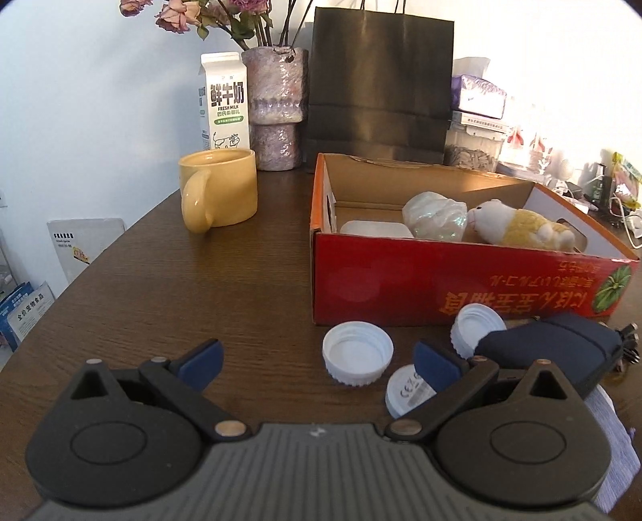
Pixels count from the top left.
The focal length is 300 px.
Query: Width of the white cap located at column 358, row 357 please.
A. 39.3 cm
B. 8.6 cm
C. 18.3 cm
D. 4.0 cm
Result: D
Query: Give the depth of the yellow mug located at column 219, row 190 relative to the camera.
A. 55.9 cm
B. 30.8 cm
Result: B
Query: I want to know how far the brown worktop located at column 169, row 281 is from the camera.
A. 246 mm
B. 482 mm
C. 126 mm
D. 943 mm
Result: A
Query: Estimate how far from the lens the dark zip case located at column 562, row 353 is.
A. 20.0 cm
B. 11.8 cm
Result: B
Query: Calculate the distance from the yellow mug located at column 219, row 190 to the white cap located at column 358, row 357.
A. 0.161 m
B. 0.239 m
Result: B
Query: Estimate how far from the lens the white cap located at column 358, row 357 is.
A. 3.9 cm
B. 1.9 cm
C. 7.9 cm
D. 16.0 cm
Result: D
